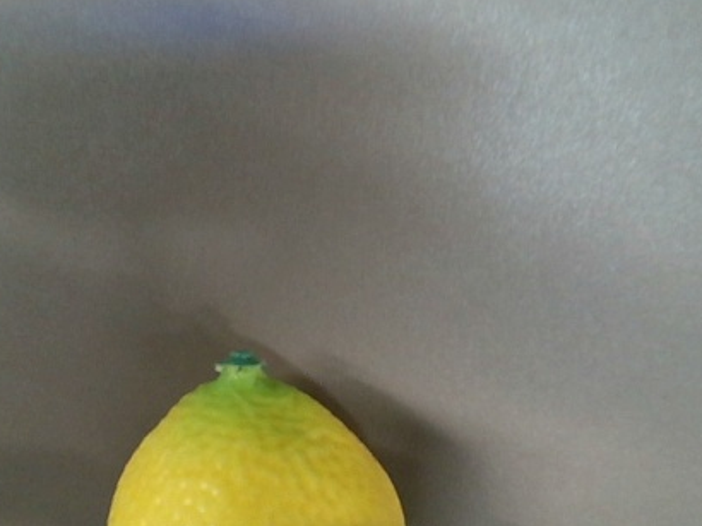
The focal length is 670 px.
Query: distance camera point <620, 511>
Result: 16.0 cm
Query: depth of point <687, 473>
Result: 15.7 cm
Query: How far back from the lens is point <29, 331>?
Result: 15.1 cm
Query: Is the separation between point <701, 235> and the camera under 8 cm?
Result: No
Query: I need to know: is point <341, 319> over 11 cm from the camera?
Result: Yes
